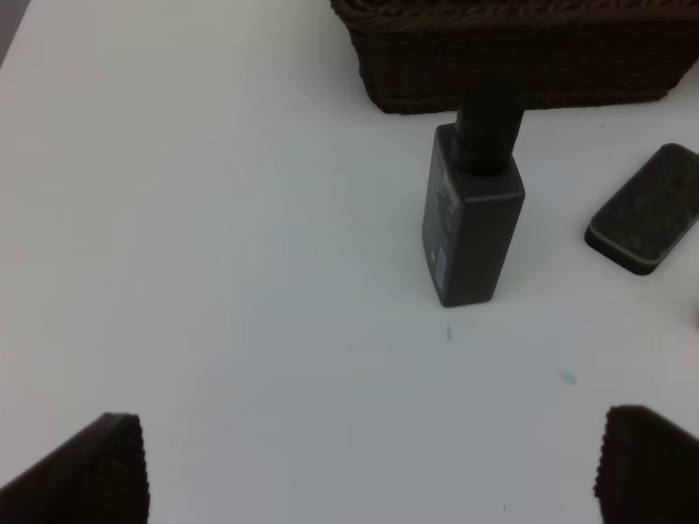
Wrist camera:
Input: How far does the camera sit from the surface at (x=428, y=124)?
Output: approx. 51.2 cm
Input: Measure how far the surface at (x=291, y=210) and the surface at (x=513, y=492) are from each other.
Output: approx. 22.8 cm
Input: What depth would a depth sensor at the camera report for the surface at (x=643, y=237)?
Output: approx. 43.0 cm
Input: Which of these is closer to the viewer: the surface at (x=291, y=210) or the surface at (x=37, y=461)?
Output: the surface at (x=37, y=461)
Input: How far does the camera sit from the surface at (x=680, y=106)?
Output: approx. 52.9 cm
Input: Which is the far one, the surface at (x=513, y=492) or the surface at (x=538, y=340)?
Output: the surface at (x=538, y=340)
